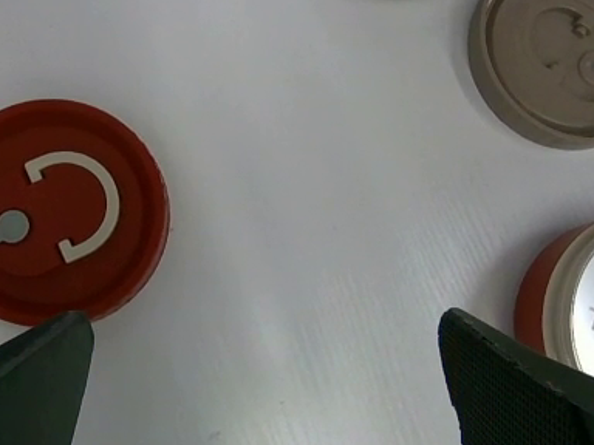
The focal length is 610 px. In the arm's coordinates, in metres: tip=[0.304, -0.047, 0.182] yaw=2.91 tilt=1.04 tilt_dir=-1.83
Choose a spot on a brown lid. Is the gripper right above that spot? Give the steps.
Brown lid: at (579, 39)
Spot straight below the gripper: (246, 340)
Error right in the picture ~ 0.187 m
Error up in the picture ~ 0.168 m
Picture right, in the arm's axes = (cos(yaw), sin(yaw)) = (cos(2.91), sin(2.91)) = (-0.973, 0.230)
Picture up, in the arm's axes = (-sin(yaw), cos(yaw)) = (-0.230, -0.973)
Move = error right * picture right + error up * picture up = 0.187 * (-0.973, 0.230) + 0.168 * (-0.230, -0.973) = (-0.221, -0.120) m
Target = tip + move = (0.304, -0.047) + (-0.221, -0.120) = (0.083, -0.167) m
Distance to move = sqrt((-0.221)**2 + (-0.120)**2) = 0.251 m
Lined up (within 0.02 m)? 0.251 >= 0.02, so no
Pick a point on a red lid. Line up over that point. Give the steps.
Red lid: at (50, 200)
Spot straight below the gripper: (246, 340)
Error right in the picture ~ -0.097 m
Error up in the picture ~ 0.068 m
Picture right, in the arm's axes = (cos(yaw), sin(yaw)) = (cos(2.91), sin(2.91)) = (-0.973, 0.230)
Picture up, in the arm's axes = (-sin(yaw), cos(yaw)) = (-0.230, -0.973)
Move = error right * picture right + error up * picture up = -0.097 * (-0.973, 0.230) + 0.068 * (-0.230, -0.973) = (0.079, -0.088) m
Target = tip + move = (0.304, -0.047) + (0.079, -0.088) = (0.383, -0.135) m
Distance to move = sqrt(0.079**2 + (-0.088)**2) = 0.118 m
Lined up already (within 0.02 m)? 0.118 >= 0.02, so no
